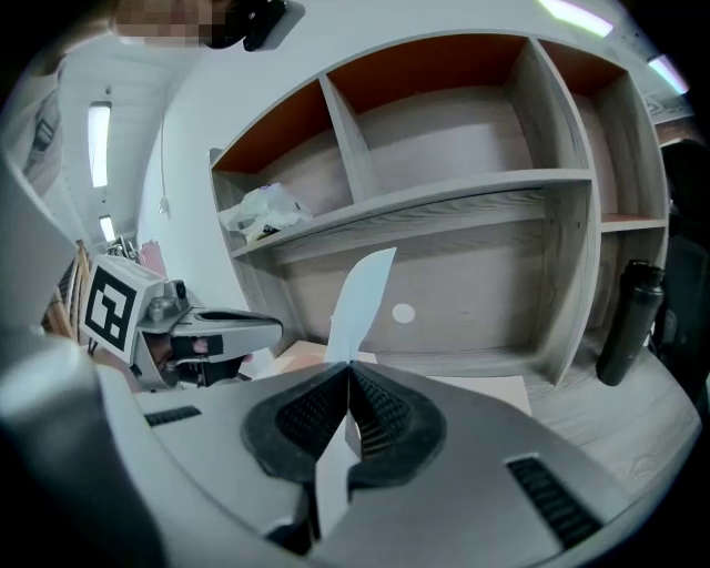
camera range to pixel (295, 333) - 46.5 cm.
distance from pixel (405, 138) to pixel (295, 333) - 54.1 cm.
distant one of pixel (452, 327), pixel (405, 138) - Pixel (452, 327).
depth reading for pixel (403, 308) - 35.7 cm.
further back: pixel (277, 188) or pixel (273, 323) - Pixel (277, 188).
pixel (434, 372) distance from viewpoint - 31.2 cm.
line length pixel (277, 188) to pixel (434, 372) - 47.5 cm.
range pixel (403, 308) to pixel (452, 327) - 11.6 cm.
